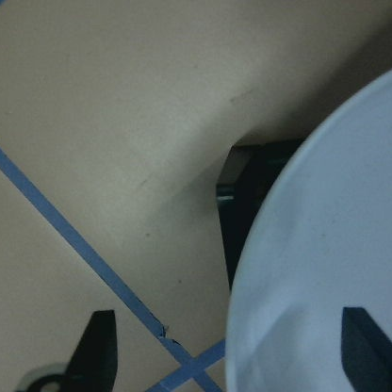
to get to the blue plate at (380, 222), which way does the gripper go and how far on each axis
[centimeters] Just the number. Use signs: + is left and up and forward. [-6.7, 3.1, 3.0]
